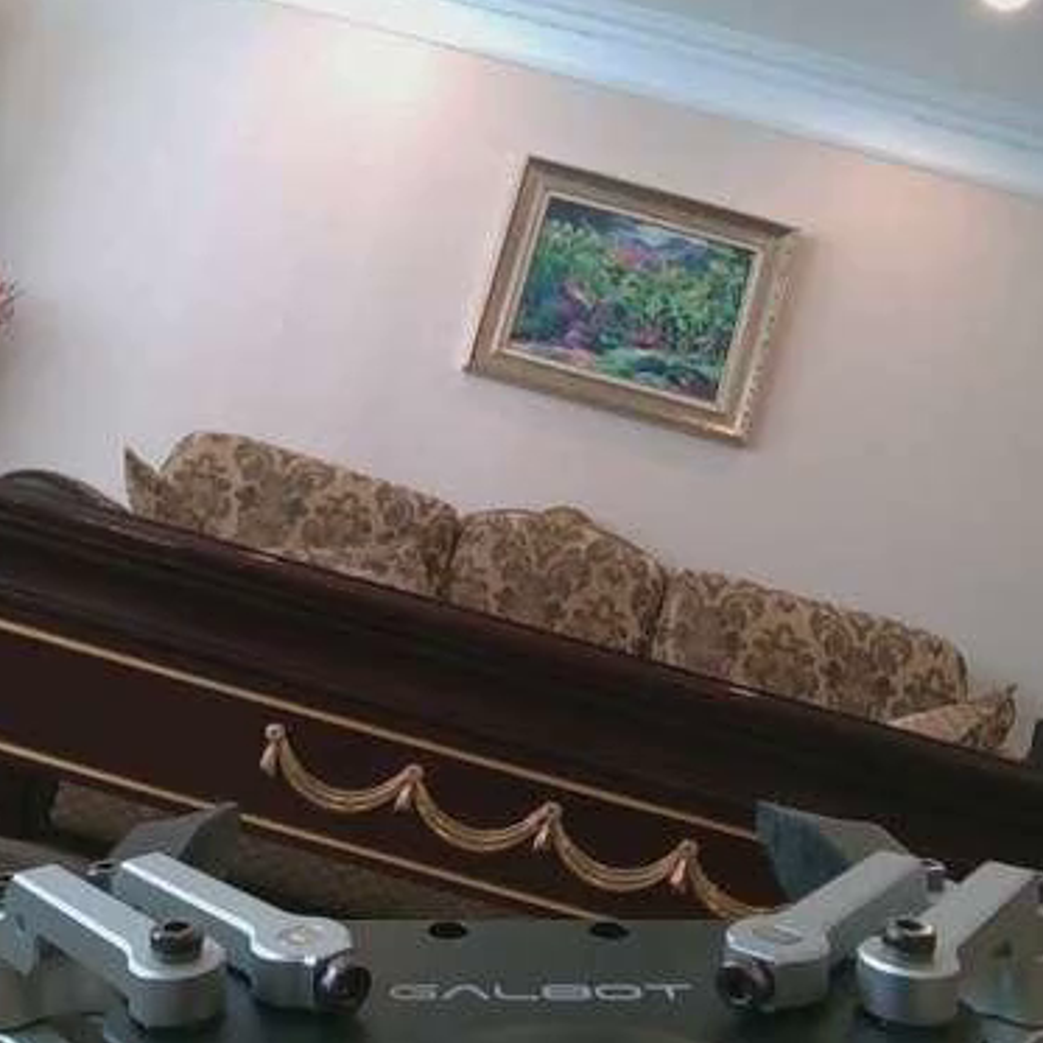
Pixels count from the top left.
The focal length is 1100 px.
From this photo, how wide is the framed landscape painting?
0.78 m
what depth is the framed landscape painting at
3.03 m
